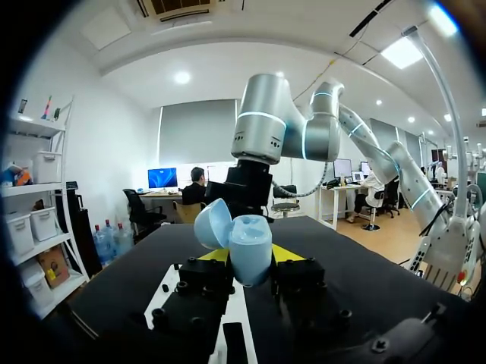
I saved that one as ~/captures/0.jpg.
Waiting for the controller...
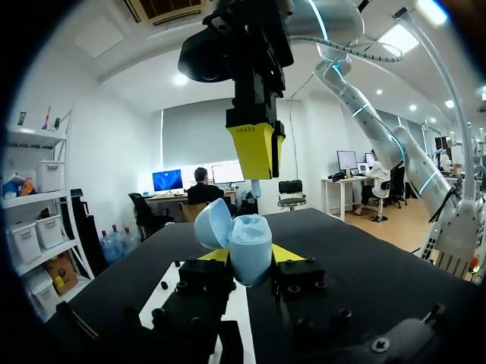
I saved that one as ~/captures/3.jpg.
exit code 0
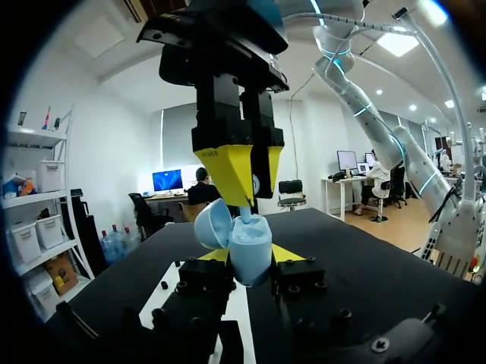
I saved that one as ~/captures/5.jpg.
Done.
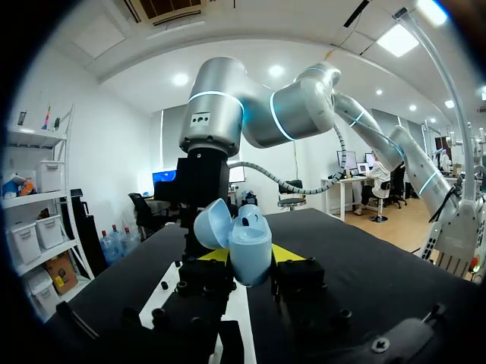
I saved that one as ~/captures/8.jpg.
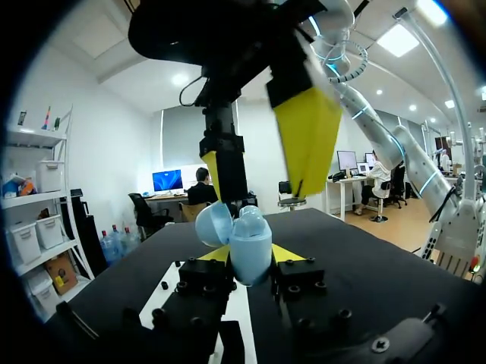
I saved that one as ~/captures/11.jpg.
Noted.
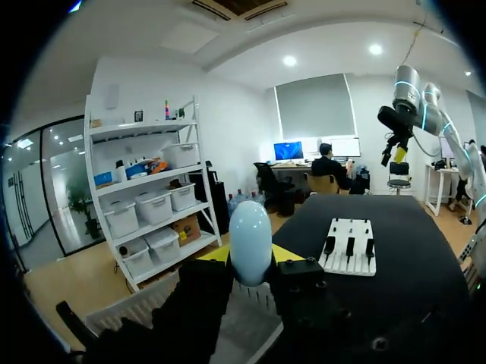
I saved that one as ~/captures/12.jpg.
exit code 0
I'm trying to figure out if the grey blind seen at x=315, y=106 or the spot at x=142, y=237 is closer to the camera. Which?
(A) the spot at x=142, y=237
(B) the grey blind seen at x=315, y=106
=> A
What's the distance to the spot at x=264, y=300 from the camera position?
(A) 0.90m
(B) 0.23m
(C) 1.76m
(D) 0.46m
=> B
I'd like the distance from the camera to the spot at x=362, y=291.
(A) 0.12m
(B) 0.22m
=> B
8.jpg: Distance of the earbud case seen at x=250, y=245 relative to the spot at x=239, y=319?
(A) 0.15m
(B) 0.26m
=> A
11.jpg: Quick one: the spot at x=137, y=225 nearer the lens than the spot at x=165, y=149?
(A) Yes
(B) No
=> A
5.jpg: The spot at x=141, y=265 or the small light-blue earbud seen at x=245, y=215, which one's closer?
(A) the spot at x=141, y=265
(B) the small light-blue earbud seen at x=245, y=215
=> B
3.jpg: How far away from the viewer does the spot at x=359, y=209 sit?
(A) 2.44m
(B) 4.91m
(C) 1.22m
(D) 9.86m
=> A
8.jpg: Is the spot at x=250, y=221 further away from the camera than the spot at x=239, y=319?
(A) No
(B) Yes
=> A
